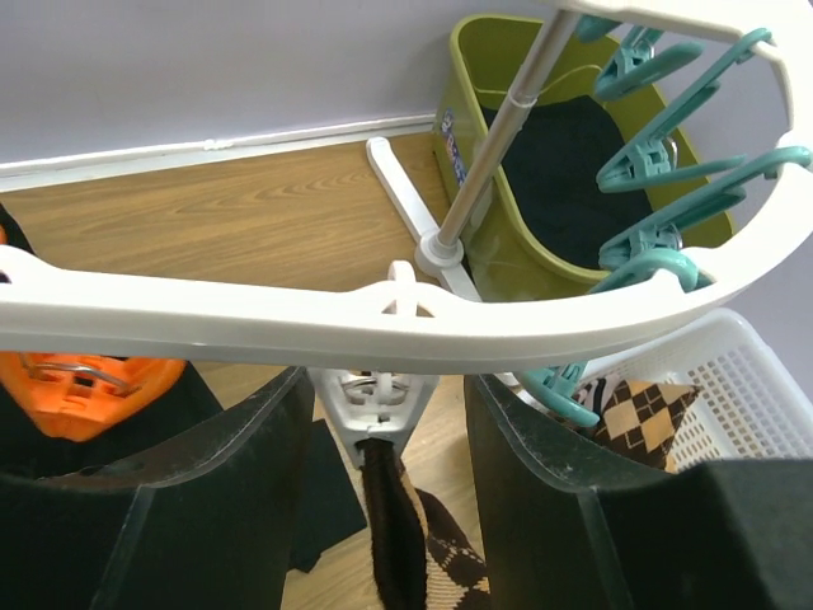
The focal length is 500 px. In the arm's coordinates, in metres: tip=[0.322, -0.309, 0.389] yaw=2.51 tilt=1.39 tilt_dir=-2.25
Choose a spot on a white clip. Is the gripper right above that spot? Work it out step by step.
White clip: at (375, 404)
Where the gripper would land: (301, 519)
Offset right in the picture ≈ -0.007 m, ignoring height (the point only appears right of the landing spot because of the viewpoint)
Offset up in the picture ≈ -0.016 m, ignoring height (the point only appears above the landing spot because of the viewpoint)
Picture right, in the arm's axes = (cos(yaw), sin(yaw)) = (cos(2.51), sin(2.51)) = (-0.807, 0.590)
Picture up, in the arm's axes = (-sin(yaw), cos(yaw)) = (-0.590, -0.807)
Move = offset right × picture right + offset up × picture up = -0.007 × (-0.807, 0.590) + (-0.016) × (-0.590, -0.807) = (0.015, 0.009) m
New position = tip + move = (0.322, -0.309) + (0.015, 0.009) = (0.337, -0.300) m
Length of the move = √(0.015² + 0.009²) = 0.017 m
Lined up (within 0.02 m)? 0.017 < 0.02, so yes
